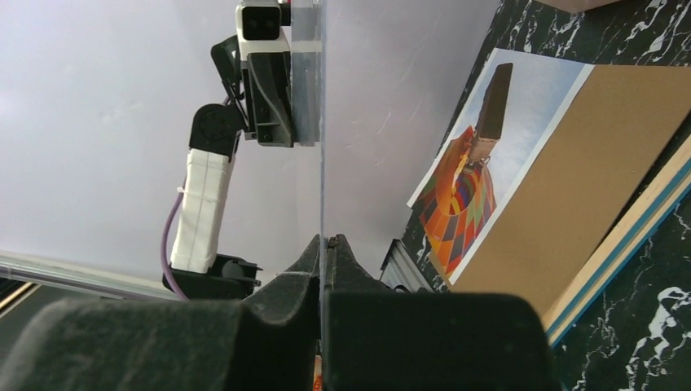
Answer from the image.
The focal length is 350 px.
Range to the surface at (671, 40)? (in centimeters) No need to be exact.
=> 38 cm
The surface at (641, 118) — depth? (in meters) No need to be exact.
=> 0.39 m
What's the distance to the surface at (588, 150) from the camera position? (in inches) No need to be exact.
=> 17 in
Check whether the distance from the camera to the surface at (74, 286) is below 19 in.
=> no
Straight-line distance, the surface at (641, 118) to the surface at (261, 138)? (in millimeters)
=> 423 mm
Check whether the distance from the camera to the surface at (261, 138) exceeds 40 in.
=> no
